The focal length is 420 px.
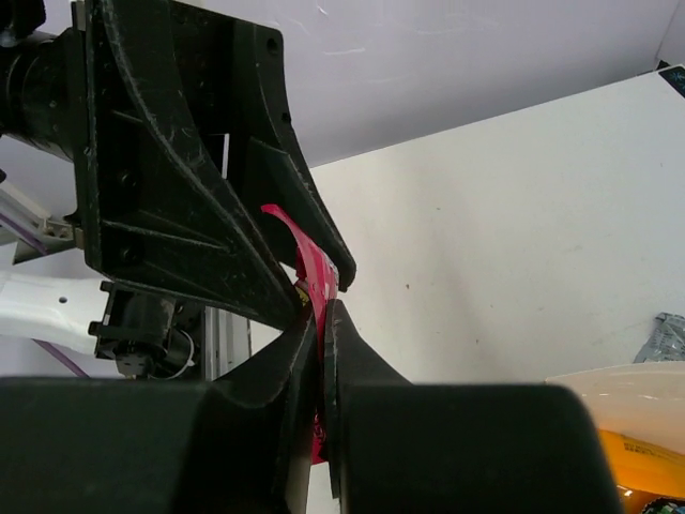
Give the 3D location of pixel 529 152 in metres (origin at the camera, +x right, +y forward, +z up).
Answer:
(0.267, 0.598, 0.159)

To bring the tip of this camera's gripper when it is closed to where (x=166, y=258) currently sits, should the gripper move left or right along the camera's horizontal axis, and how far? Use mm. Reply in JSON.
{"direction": "left", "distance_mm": 63}

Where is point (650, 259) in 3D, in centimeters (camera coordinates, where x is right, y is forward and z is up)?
(35.4, 47.7, 0.4)

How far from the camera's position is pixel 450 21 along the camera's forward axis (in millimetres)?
562

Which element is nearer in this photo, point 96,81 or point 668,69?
point 96,81

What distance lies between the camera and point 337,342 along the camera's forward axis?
3.98 inches

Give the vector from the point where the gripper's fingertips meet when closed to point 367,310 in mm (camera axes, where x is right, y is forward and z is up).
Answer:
(37, 368, -41)

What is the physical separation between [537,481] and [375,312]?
48.8 cm

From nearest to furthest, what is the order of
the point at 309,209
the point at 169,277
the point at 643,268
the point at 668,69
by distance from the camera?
the point at 169,277 < the point at 309,209 < the point at 643,268 < the point at 668,69

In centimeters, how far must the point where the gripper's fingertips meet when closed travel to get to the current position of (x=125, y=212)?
8.4

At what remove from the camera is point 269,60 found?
187mm

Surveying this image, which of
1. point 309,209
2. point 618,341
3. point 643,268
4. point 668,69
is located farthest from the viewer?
point 668,69

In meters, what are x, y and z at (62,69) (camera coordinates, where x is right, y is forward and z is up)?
(-0.116, 0.172, 0.081)

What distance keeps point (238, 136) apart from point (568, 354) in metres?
0.410

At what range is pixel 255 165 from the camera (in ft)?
0.633

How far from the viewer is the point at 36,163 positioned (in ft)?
2.040

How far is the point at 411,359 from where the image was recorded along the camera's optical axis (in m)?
0.474

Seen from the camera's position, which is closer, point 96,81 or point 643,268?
point 96,81

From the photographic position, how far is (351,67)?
595 mm

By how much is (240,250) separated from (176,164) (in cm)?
3.5

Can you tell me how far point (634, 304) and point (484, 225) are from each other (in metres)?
0.189

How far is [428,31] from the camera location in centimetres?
56.8

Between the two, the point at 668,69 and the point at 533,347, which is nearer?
the point at 533,347

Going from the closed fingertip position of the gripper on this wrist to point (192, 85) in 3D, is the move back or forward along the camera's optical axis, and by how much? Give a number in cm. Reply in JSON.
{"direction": "forward", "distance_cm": 2.2}

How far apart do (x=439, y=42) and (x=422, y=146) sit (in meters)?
0.144

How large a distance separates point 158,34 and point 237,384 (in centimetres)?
12.4

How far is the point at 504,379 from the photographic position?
0.441m
